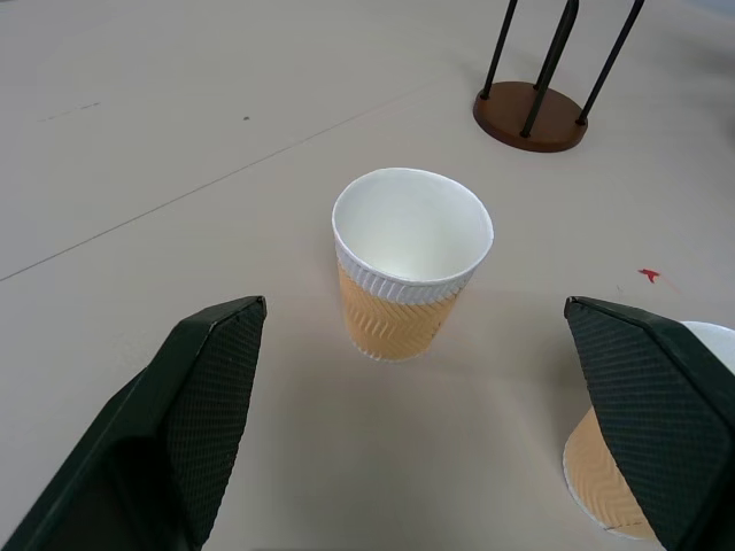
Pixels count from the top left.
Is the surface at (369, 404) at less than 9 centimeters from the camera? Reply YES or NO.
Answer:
NO
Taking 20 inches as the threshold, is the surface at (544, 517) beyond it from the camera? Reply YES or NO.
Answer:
NO
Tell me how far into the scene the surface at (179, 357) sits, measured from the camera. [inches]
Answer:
Around 2.7 inches.
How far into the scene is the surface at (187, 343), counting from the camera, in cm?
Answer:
It's roughly 7.1 centimeters from the lens.
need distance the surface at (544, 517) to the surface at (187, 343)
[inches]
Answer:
Best guess: 8.0 inches.
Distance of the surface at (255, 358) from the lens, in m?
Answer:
I'd say 0.099 meters.
